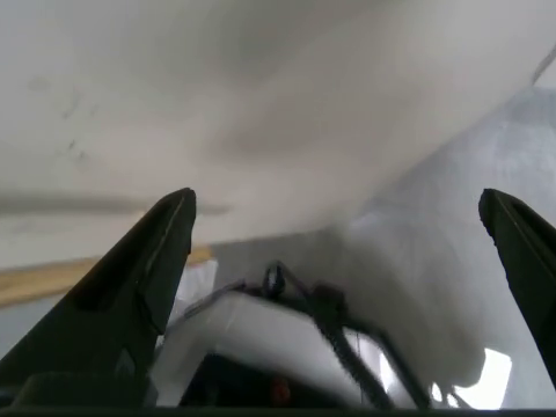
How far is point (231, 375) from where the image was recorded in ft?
1.884

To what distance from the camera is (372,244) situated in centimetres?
72.2

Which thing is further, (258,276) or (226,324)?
(258,276)

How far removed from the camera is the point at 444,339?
2.230 ft

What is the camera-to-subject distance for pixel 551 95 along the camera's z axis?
1.966 feet

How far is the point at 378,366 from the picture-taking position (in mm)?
488

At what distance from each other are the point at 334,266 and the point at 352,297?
6.9cm

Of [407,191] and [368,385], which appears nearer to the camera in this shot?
[368,385]

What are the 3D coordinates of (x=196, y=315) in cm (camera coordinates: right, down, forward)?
(-12.5, 16.6, 60.3)

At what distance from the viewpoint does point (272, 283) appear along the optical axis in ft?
1.915

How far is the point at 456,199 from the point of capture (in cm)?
66.3

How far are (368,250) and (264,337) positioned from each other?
28.3 centimetres

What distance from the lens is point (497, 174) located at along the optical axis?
2.085 ft

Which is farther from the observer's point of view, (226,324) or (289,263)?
(289,263)

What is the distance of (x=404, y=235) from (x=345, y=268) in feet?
0.432

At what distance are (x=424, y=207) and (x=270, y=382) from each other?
40.3 cm

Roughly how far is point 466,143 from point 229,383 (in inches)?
22.32

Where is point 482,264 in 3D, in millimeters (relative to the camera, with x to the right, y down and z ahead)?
(366, 101, 647)

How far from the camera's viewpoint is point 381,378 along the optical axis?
486mm

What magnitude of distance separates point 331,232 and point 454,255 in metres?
0.235

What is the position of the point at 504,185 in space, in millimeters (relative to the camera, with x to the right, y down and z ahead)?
(399, -40, 633)
